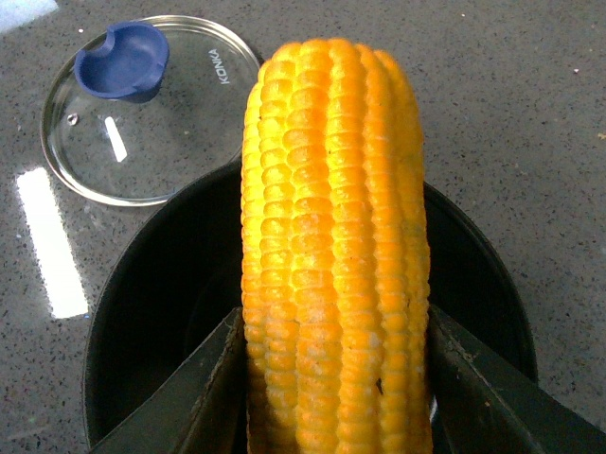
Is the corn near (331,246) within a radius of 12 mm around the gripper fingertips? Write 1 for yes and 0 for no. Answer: 0
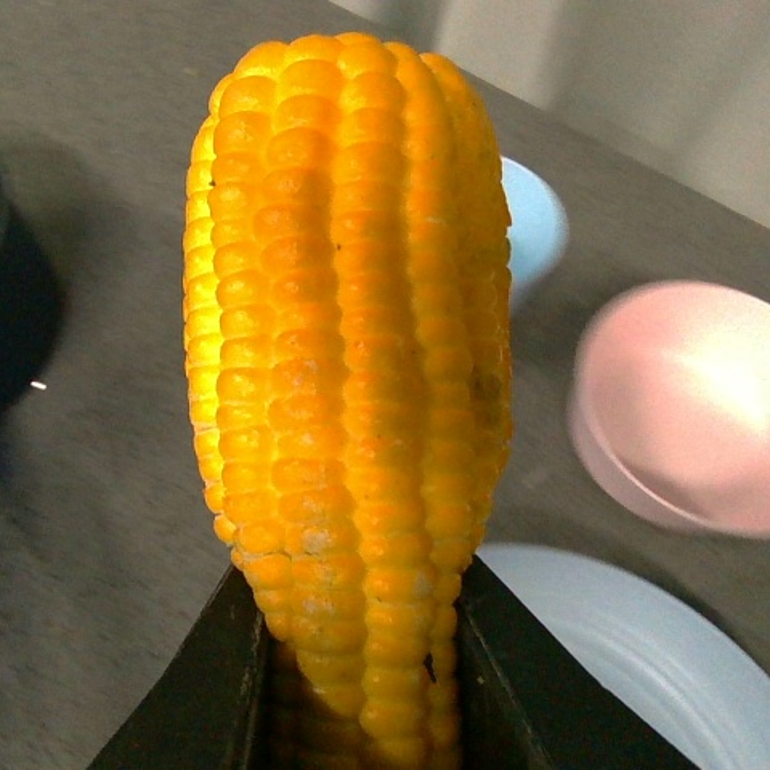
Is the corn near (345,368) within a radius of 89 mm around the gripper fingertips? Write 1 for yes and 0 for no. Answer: 1
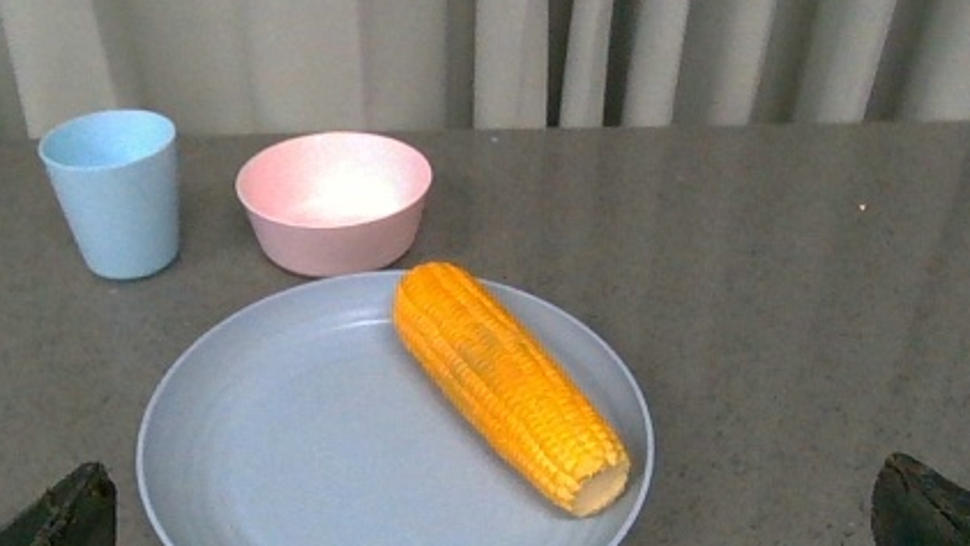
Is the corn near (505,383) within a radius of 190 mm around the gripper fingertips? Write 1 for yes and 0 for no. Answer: 0
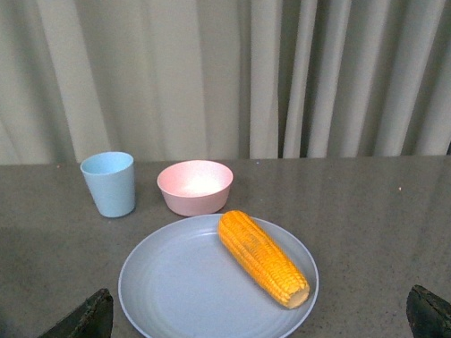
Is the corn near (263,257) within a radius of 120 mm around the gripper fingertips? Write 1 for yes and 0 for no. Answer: 0
